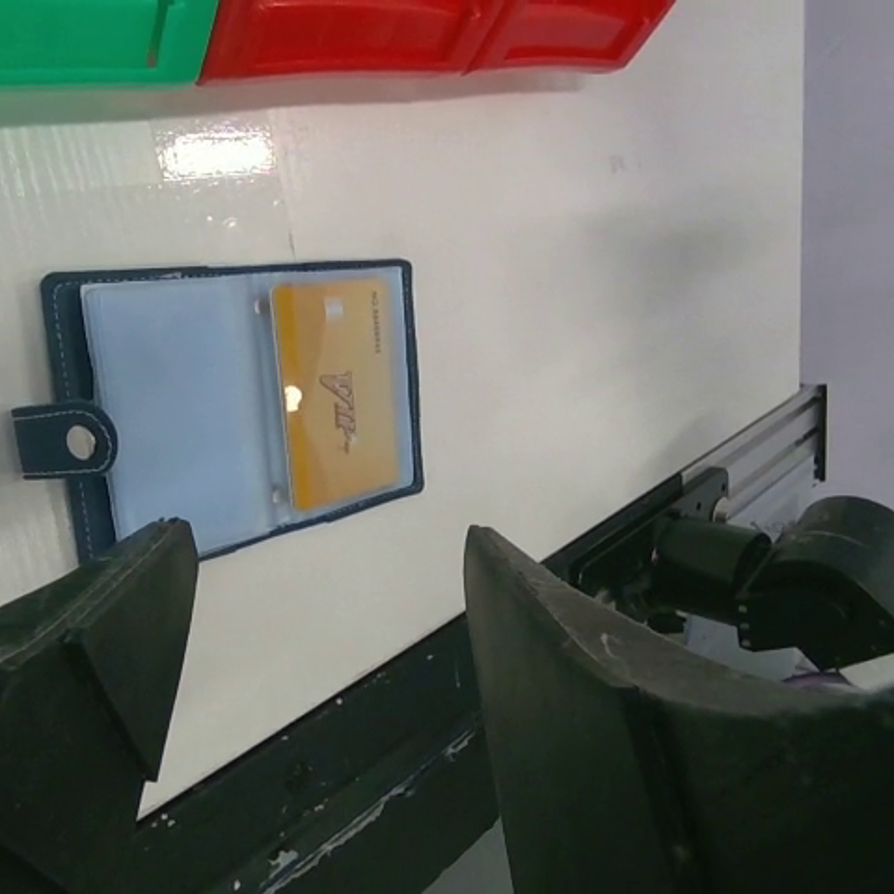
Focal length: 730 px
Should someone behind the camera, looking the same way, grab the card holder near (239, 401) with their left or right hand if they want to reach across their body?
right

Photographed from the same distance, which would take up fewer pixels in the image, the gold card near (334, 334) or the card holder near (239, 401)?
the gold card

